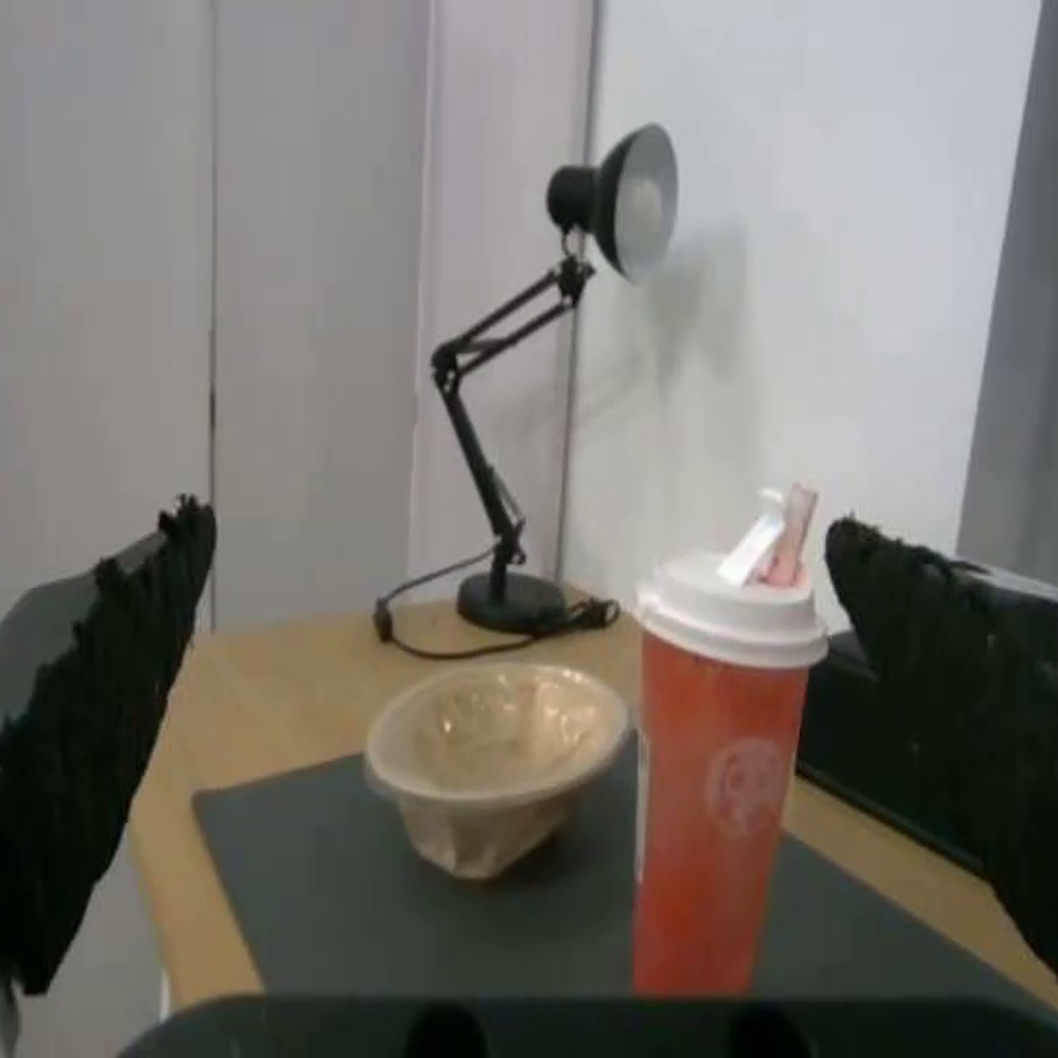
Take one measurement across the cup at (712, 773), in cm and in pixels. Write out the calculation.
Real size ~ 7.0 cm
Endpoints: (640, 773), (791, 775)
Apparent size = sqrt((791 - 640)**2 + (775 - 773)**2) = 151 px
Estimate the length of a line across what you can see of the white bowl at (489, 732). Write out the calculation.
Real size ~ 13.7 cm
Endpoints: (446, 671), (556, 827)
Apparent size = sqrt((556 - 446)**2 + (827 - 671)**2) = 191 px
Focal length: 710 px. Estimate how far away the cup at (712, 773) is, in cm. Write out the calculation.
Depth = focal length * real size / apparent size = 710 * 7.0 / 151 = 32.9 cm
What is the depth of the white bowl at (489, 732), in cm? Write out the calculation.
Depth = focal length * real size / apparent size = 710 * 13.7 / 191 = 50.9 cm
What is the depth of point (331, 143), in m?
1.213
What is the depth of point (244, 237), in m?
1.145
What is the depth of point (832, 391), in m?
0.766
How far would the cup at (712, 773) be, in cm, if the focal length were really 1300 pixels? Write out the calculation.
Depth = focal length * real size / apparent size = 1300 * 7.0 / 151 = 60.3 cm
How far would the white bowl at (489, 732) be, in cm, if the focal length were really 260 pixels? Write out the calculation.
Depth = focal length * real size / apparent size = 260 * 13.7 / 191 = 18.6 cm
